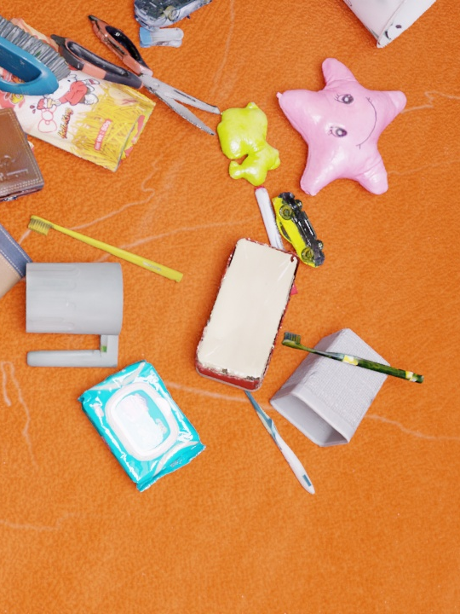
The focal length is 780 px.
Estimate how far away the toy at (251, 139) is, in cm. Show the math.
Endpoints: (236, 108), (260, 185)
Actual span ≈ 10.4 cm
Span in pixels = sqrt((260 - 236)^2 + (185 - 108)^2) = 81 px
Depth = focal length * actual span / span in pixels = 780 * 10.4 / 81 = 100.1 cm
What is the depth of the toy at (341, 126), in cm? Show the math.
Endpoints: (326, 58), (326, 185)
Actual span ≈ 16.5 cm
Span in pixels = 185 - 58 = 127 px
Depth = focal length * actual span / span in pixels = 780 * 16.5 / 127 = 101.3 cm
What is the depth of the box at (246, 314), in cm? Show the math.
Endpoints: (268, 245), (223, 382)
Actual span ≈ 17.1 cm
Span in pixels = sqrt((268 - 223)^2 + (382 - 245)^2) = 144 px
Depth = focal length * actual span / span in pixels = 780 * 17.1 / 144 = 92.6 cm
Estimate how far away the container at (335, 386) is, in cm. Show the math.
Endpoints: (370, 346), (300, 430)
Actual span ≈ 13.3 cm
Span in pixels = sqrt((370 - 300)^2 + (430 - 346)^2) = 109 px
Depth = focal length * actual span / span in pixels = 780 * 13.3 / 109 = 95.2 cm
